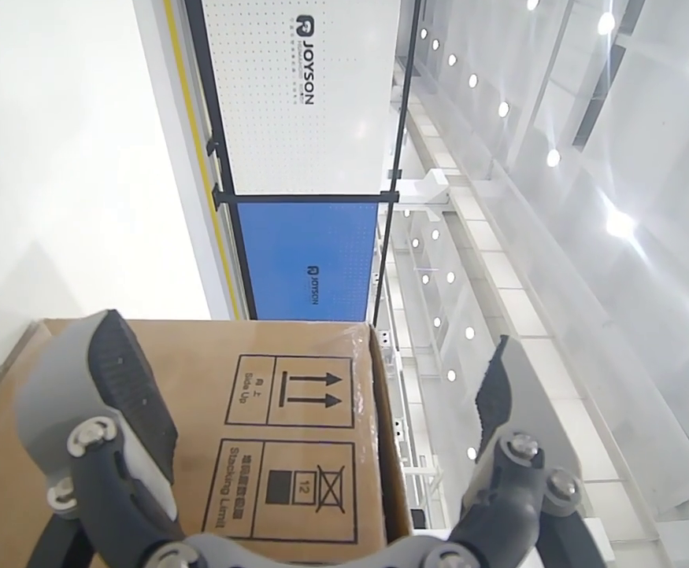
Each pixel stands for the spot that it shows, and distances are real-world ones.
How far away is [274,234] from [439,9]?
15391mm

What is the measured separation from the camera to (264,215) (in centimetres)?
246.3

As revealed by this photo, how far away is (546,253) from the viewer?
983.3 cm

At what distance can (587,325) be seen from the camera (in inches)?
343.39

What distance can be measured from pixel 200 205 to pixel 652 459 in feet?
29.89

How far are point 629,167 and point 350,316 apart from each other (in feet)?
27.18

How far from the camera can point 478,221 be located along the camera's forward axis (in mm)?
11341

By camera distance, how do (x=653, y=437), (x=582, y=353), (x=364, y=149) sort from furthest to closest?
(x=582, y=353), (x=653, y=437), (x=364, y=149)

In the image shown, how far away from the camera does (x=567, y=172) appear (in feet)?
32.22

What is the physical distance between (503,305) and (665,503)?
5036 mm

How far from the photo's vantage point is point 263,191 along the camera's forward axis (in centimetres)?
236.8

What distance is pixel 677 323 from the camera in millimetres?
7106

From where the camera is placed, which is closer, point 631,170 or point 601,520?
point 601,520

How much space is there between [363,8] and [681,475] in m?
8.94

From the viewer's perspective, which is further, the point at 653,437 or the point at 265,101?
the point at 653,437

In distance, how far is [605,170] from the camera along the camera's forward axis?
8.82 metres

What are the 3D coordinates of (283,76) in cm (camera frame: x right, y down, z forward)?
(-31.5, -105.7, 198.3)

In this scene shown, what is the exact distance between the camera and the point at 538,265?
10.04 m

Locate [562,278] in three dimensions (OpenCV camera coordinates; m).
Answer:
(5.217, -0.108, 9.375)

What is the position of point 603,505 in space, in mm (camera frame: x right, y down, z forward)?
(4576, 3888, 6352)

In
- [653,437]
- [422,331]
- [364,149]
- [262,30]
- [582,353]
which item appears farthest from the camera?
[422,331]

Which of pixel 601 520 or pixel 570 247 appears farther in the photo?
pixel 570 247

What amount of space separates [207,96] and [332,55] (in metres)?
0.68
